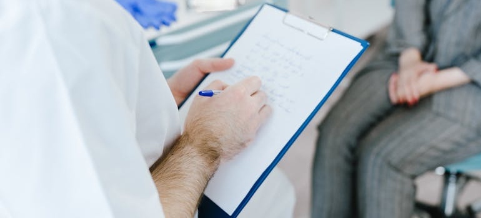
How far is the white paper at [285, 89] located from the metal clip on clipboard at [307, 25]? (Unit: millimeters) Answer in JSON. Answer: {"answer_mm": 109}
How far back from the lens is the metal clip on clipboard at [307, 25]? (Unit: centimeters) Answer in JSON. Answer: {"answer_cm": 111.1}
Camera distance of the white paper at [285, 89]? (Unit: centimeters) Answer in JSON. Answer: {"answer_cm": 107.8}
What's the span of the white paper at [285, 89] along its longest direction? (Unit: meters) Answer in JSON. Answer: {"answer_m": 0.300}
